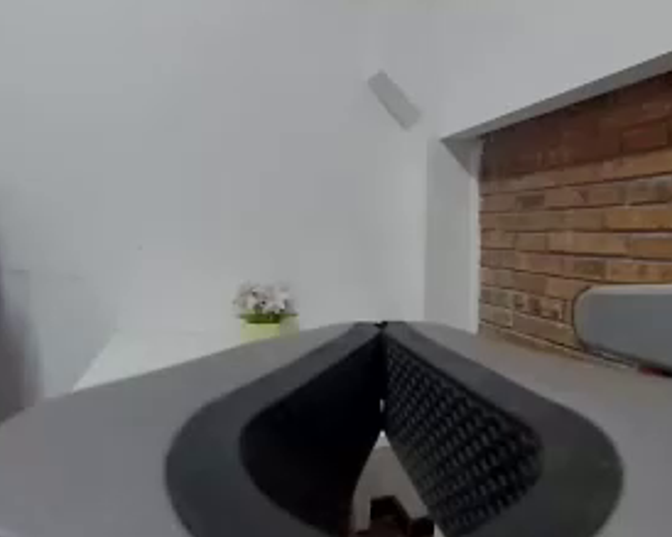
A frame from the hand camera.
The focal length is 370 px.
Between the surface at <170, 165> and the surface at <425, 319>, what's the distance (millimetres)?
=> Looks like 968mm.
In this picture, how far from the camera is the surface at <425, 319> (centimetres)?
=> I'd say 125.7cm.
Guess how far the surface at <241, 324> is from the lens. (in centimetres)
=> The camera is 124.8cm from the surface at <241, 324>.
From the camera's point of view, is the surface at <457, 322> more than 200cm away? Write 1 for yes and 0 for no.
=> 0
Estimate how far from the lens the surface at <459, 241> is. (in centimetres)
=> 125.5cm or so.
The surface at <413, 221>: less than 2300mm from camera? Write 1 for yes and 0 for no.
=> 1
